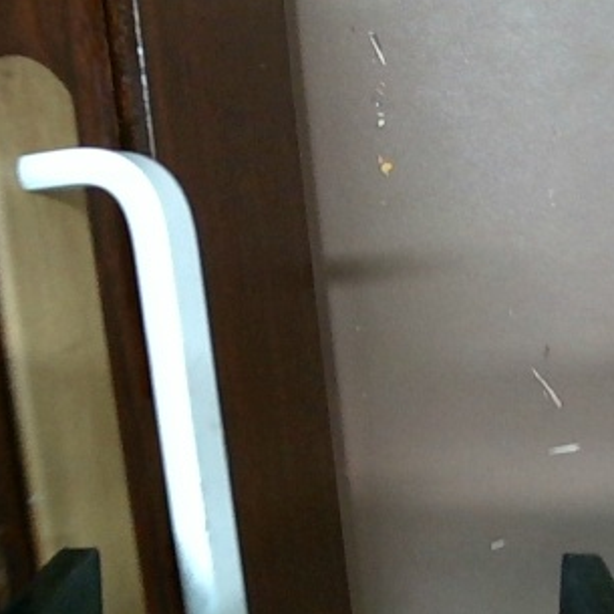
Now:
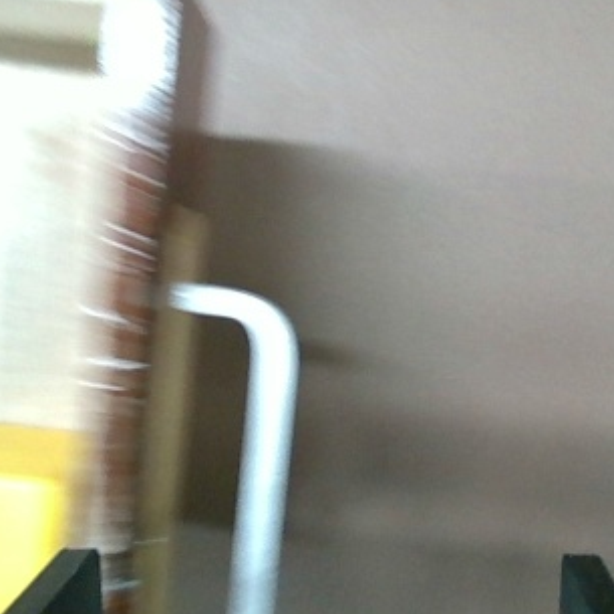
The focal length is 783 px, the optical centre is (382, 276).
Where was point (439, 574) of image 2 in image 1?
out of view
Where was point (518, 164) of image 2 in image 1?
out of view
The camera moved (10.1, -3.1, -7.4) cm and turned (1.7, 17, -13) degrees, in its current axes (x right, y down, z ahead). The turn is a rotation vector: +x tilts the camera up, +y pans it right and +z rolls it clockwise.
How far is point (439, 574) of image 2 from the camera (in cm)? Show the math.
Same point in image 1: out of view, so can't triangulate
Depth ≈ 36.9 cm
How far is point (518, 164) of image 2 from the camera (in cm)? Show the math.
Same point in image 1: out of view, so can't triangulate
Depth ≈ 35.9 cm
